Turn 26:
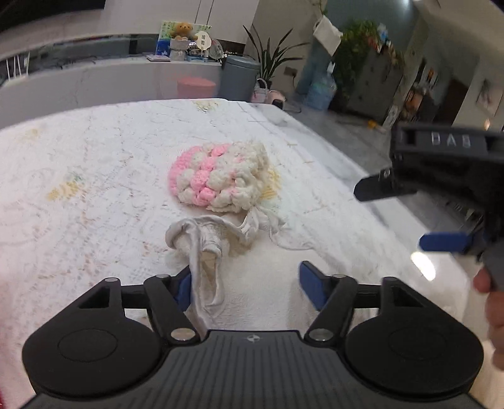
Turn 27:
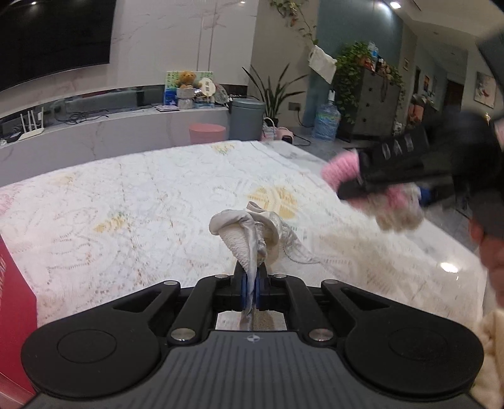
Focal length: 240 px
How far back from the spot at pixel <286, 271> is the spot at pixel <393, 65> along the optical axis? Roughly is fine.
It's 247 cm deeper.
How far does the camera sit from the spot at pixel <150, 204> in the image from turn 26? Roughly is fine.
I'd estimate 19 cm.
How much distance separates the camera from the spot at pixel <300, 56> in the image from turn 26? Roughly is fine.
The depth is 189 cm.
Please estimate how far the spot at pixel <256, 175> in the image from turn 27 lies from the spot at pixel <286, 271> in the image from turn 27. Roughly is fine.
Around 20 cm, point to point.
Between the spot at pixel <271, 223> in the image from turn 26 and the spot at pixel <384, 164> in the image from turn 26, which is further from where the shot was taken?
I'd go with the spot at pixel <384, 164> in the image from turn 26.
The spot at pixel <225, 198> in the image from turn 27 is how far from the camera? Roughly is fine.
Maybe 30 cm.
